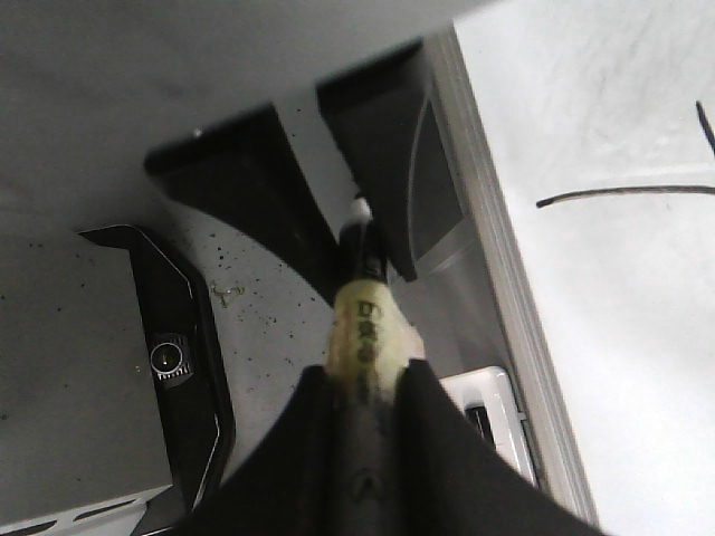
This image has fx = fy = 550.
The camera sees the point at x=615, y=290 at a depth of 9.6 in.
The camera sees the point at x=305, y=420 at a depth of 3.5 in.
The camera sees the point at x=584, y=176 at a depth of 10.0 in.
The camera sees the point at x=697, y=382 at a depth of 8.8 in.
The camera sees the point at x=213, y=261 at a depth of 43.5 in.
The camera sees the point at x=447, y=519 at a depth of 2.5 in.
